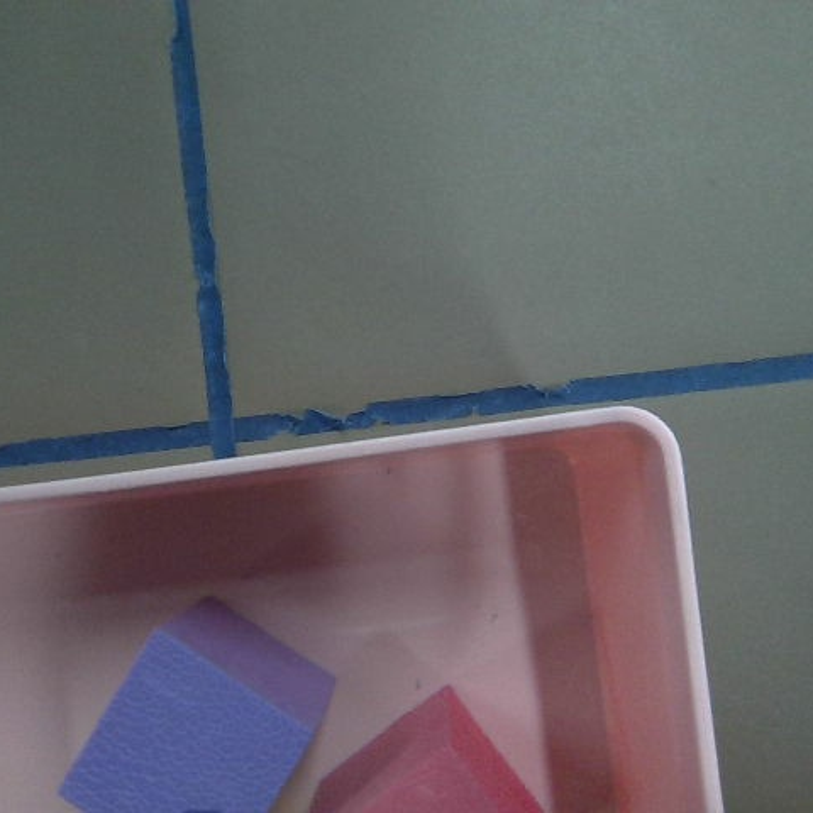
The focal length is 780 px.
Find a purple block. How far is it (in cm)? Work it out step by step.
Pixel: (210, 720)
Endpoints: (121, 688), (282, 785)
Span in the image = sqrt((282 - 121)^2 + (785 - 688)^2) = 188 px
Real span: about 6.0 cm
Distance = focal length * real span / span in the image = 780 * 6.0 / 188 = 24.9 cm
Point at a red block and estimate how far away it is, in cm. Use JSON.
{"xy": [432, 763], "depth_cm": 24.4}
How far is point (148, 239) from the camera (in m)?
0.32
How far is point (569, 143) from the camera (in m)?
0.31
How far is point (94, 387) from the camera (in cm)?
32.0
